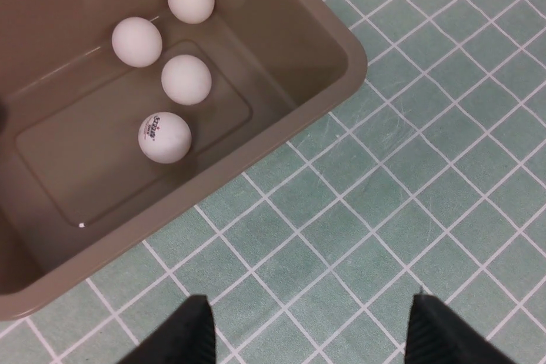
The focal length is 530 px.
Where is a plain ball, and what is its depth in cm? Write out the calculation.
Location: (137, 39)
Endpoints: (120, 59), (154, 25)
Size in pixels = √((154 - 120)² + (59 - 25)²) = 48 px
Real size ≈ 4.0 cm
Distance from the camera = focal length × real size / size in pixels = 530 × 4.0 / 48 = 44.2 cm
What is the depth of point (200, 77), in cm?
43.1
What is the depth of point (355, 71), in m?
0.372
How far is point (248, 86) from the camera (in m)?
0.465
